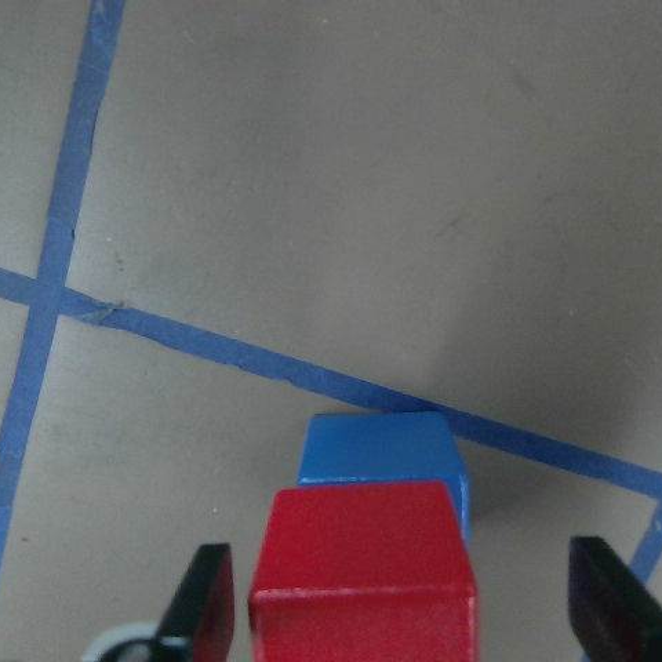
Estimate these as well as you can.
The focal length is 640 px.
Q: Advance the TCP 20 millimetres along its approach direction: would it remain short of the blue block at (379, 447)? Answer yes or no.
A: yes
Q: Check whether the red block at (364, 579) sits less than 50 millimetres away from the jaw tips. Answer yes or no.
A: yes
